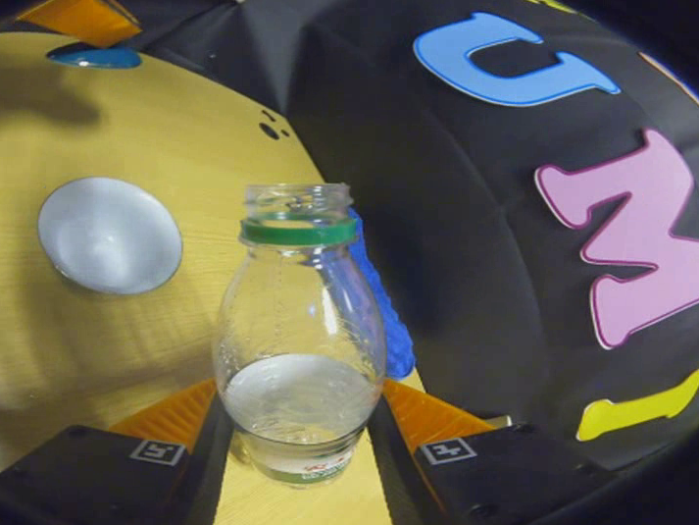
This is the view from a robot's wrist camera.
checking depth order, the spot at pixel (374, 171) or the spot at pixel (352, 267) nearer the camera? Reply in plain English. Of the spot at pixel (374, 171) and the spot at pixel (352, 267), the one in front from the camera's view is the spot at pixel (352, 267).
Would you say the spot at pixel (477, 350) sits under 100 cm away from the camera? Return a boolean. true
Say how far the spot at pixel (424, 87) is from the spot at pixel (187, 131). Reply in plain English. The estimated distance from the spot at pixel (187, 131) to the spot at pixel (424, 87) is 41.6 cm.
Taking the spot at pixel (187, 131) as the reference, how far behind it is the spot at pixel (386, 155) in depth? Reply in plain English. The spot at pixel (386, 155) is farther from the camera than the spot at pixel (187, 131) by 19.7 cm.
